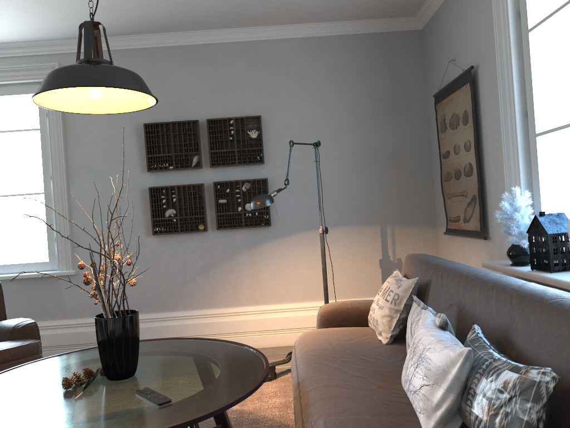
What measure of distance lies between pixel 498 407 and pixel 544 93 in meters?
1.82

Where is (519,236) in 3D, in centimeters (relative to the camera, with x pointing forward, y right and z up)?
(260, 124, -14)

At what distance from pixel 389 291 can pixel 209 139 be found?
223 cm

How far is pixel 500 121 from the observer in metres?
2.86

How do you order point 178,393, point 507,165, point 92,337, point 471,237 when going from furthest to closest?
point 92,337 → point 471,237 → point 507,165 → point 178,393

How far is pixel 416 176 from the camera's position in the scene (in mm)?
4298

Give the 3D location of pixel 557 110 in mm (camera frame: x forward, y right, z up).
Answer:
(2430, 1342, 495)

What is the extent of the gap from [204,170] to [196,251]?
2.29ft

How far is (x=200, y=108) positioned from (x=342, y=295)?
2035 millimetres

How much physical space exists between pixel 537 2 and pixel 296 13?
195 cm

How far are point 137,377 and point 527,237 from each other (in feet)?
6.29

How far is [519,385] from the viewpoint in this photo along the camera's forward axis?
1.28 m

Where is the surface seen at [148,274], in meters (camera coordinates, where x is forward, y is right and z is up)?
(4.27, -1.18, -0.55)

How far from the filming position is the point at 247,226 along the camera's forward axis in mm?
4220

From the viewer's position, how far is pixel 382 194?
4294 millimetres

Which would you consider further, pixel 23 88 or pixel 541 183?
pixel 23 88

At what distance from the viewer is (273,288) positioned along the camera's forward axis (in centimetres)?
428

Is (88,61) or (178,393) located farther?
(88,61)

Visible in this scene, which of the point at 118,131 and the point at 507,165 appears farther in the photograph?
the point at 118,131

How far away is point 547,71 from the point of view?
2495 millimetres

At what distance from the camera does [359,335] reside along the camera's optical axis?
272 centimetres

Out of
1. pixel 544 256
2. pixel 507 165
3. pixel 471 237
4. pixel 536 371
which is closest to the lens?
pixel 536 371

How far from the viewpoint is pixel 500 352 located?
5.02 feet
